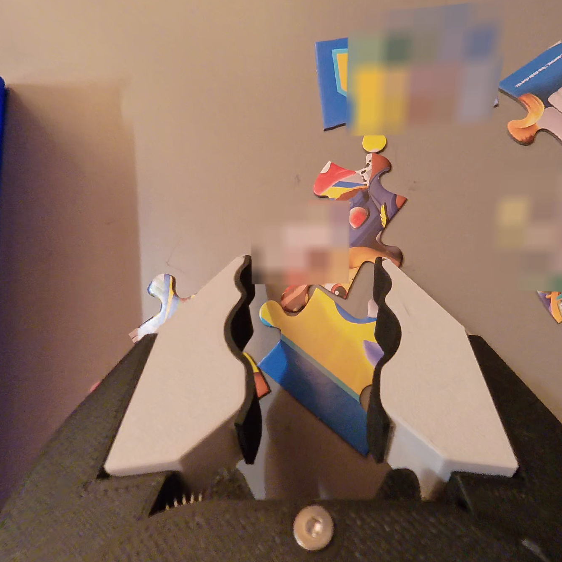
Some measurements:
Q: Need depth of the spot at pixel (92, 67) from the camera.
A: About 22.2 centimetres from the camera.
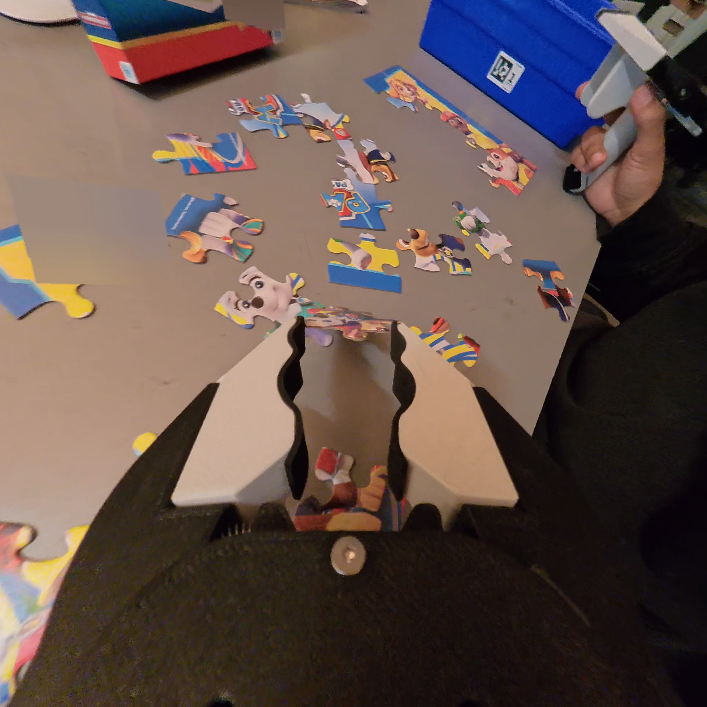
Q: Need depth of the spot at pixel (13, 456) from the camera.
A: About 13.6 centimetres from the camera.
